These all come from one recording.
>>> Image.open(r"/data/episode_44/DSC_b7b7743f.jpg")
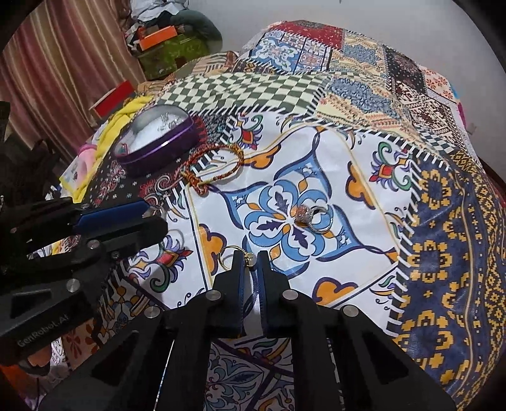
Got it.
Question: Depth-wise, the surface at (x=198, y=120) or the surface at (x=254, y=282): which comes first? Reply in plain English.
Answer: Out of the surface at (x=198, y=120) and the surface at (x=254, y=282), closest to the camera is the surface at (x=254, y=282).

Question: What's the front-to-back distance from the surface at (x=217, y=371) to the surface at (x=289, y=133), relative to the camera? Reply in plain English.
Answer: Along the optical axis, the surface at (x=289, y=133) lies beyond the surface at (x=217, y=371) by 7.4 centimeters.

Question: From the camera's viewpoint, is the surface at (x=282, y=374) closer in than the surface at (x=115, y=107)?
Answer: Yes.

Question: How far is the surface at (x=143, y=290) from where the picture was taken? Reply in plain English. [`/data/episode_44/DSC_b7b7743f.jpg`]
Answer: Along the camera's viewing axis, the surface at (x=143, y=290) is 12.3 centimeters out.

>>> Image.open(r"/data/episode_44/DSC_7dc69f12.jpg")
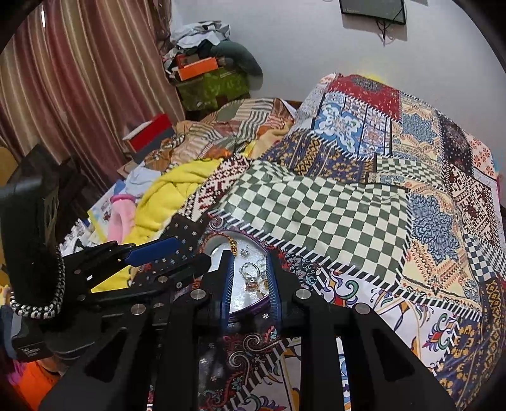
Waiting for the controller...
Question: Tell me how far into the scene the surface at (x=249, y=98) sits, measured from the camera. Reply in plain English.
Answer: Looking through the camera, the surface at (x=249, y=98) is about 156.9 centimeters away.

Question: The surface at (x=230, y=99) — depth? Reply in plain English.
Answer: The surface at (x=230, y=99) lies at roughly 135.4 centimeters from the camera.

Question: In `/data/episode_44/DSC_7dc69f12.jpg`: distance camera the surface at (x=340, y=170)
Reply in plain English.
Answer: The camera depth at the surface at (x=340, y=170) is 35.8 centimeters.

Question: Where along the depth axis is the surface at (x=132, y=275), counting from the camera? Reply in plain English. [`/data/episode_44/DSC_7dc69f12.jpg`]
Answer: The distance from the camera to the surface at (x=132, y=275) is 28.3 centimeters.

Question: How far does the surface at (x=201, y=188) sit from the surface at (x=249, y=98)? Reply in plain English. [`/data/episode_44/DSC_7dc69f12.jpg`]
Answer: Straight-line distance, the surface at (x=249, y=98) to the surface at (x=201, y=188): 157.0 centimeters.

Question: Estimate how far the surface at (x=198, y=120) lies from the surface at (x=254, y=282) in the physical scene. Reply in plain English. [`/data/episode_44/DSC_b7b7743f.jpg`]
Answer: The distance from the surface at (x=254, y=282) to the surface at (x=198, y=120) is 20.7 centimeters.

